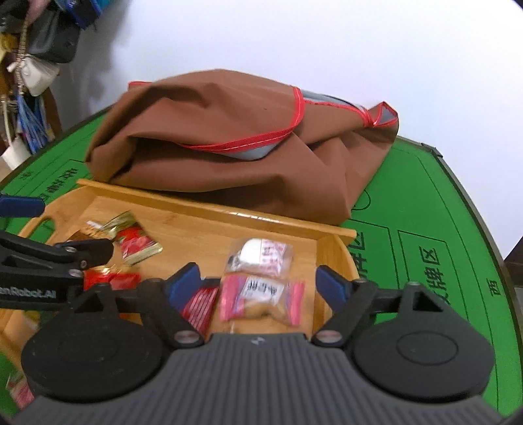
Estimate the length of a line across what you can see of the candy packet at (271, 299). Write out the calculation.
Real span ≈ 6.7 cm
Edges: (220, 296), (301, 302)
Apparent span = √((301 - 220)² + (302 - 296)²) = 81 px
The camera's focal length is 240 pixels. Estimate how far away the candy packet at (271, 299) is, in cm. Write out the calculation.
Distance from the camera = focal length · real span / apparent span = 240 · 6.7 / 81 = 19.9 cm
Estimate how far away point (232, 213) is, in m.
0.264
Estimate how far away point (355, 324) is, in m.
0.062
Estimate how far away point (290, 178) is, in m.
0.231
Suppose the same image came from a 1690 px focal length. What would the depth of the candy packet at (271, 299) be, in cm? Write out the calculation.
Distance from the camera = focal length · real span / apparent span = 1690 · 6.7 / 81 = 139.8 cm
